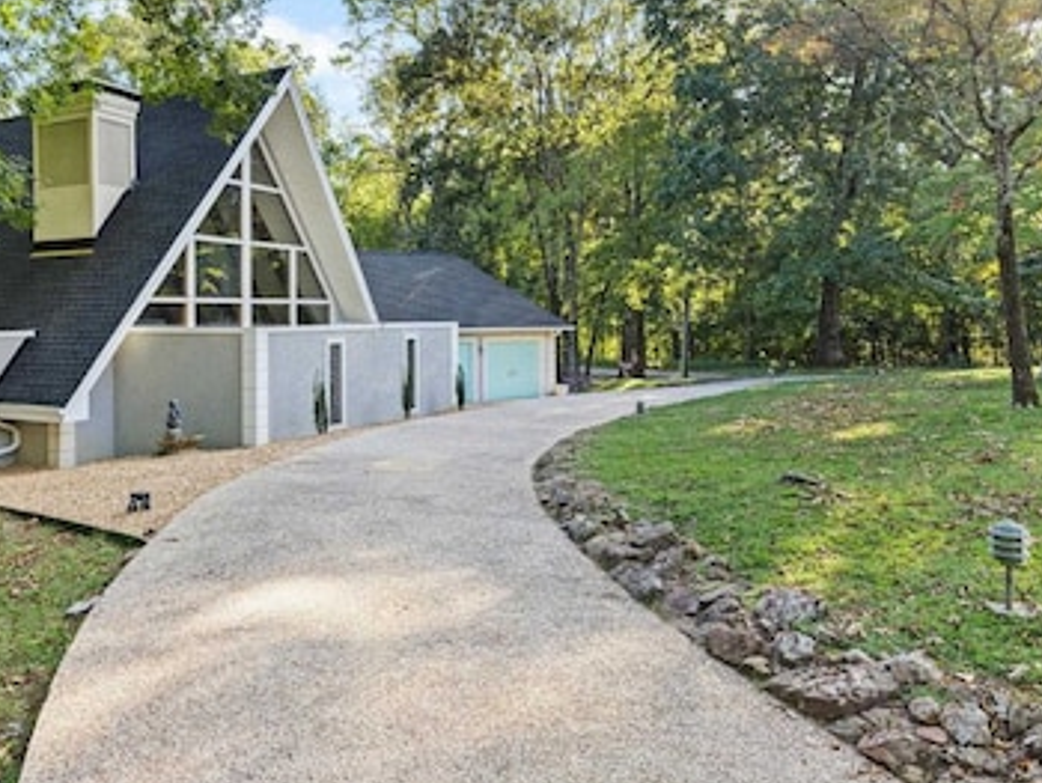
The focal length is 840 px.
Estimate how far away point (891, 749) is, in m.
3.611
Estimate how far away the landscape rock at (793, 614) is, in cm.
494.9
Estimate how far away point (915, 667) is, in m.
4.139
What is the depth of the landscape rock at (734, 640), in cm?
475.4
